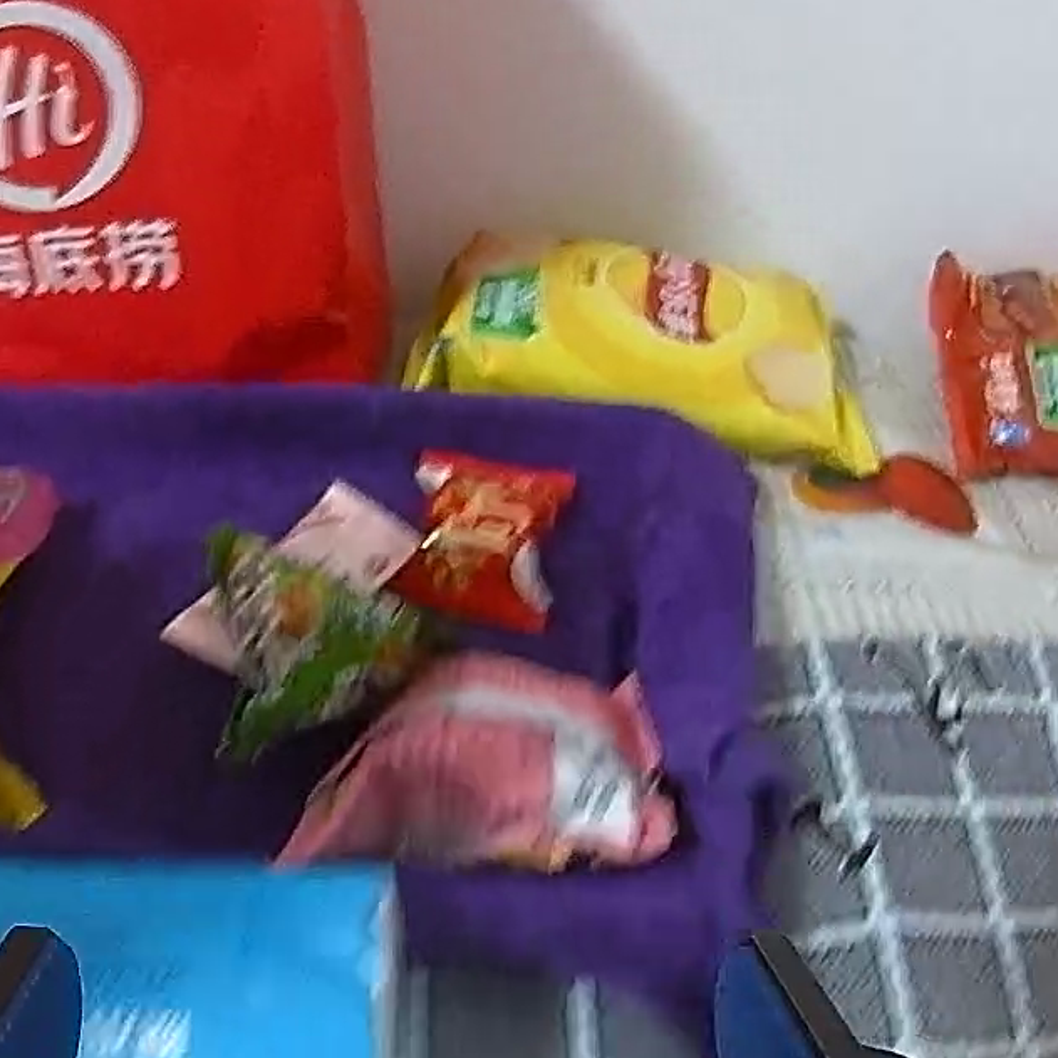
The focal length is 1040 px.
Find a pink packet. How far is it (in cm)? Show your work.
Pixel: (495, 763)
Endpoints: (344, 756), (659, 766)
Span in the image = √((659 - 344)² + (766 - 756)²) = 315 px
Actual span ≈ 7.9 cm
Depth = focal length · actual span / span in the image = 1040 · 7.9 / 315 = 26.1 cm
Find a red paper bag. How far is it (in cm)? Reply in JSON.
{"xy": [57, 37], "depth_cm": 28.9}
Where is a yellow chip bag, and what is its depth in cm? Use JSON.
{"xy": [589, 317], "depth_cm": 39.0}
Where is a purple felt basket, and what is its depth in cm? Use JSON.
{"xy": [76, 679], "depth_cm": 32.8}
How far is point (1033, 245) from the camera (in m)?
0.425
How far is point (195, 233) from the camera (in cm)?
34.5
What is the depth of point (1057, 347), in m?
0.381
